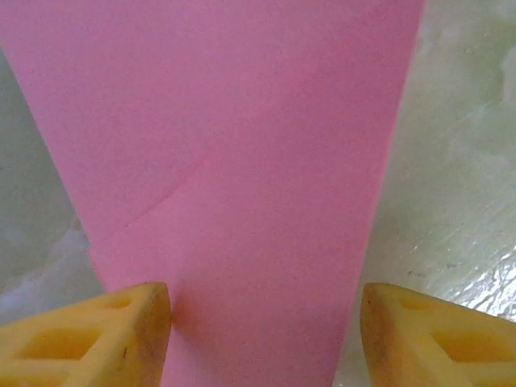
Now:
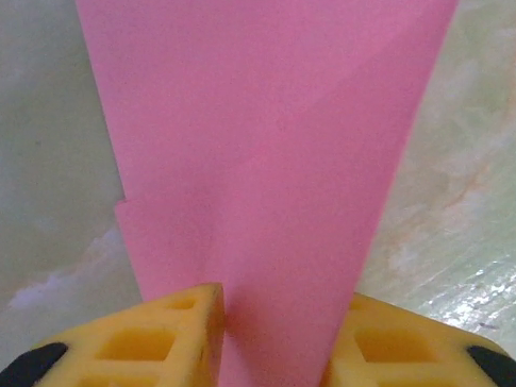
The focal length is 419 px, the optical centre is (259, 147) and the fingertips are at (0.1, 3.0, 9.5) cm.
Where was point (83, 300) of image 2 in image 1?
[52, 299]
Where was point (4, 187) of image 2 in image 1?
out of view
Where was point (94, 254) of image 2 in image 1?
[56, 256]
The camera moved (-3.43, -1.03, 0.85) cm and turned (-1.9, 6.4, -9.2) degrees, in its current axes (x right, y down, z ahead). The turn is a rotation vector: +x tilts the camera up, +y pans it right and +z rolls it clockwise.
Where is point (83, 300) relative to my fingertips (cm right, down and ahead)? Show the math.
Match in image 1: (52, 299)
Lens distortion: small
Corrected for the turn = (52, 299) rotated by (1.9, -6.4, 9.2) degrees = (-30, 252)
Disparity in x = -30 − 83 = -113 px
Pixels from centre = -30 − 259 = -289 px
Depth = (focal length × move right − pixels from centre × move ahead) / disparity = (419 × (-3.43) − (-289) × 0.85) / (-113) = (-1437.17 − (-245.65)) / (-113) = -1191.52 / (-113) = 10.5 cm
Right of the camera = (x − centre x) × depth / focal length = (83 − 259) × 10.5 / 419 = -4.4 cm
Down from the camera = (y − centre y) × depth / focal length = (300 − 147) × 10.5 / 419 = 3.8 cm
Offset = (right, down, depth) − fingertips = (-4.4, 3.8, 10.5) − (0.1, 3.0, 9.5) = (-4.5, 0.8, 1.0) cm
If I closed now, would that point be between the fingertips? maybe
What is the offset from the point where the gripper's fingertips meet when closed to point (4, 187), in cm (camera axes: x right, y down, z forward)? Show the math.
Match in image 1: out of view, so can't triangulate
Depth ≈ 10.6 cm
Right of the camera = (x − centre x) × depth / focal length = (4 − 259) × 10.6 / 419 = -6.5 cm
Down from the camera = (y − centre y) × depth / focal length = (187 − 147) × 10.6 / 419 = 1.0 cm
Offset = (right, down, depth) − fingertips = (-6.5, 1.0, 10.6) − (0.1, 3.0, 9.5) = (-6.6, -2.0, 1.1) cm
If I closed now, would that point be between the fingertips? no
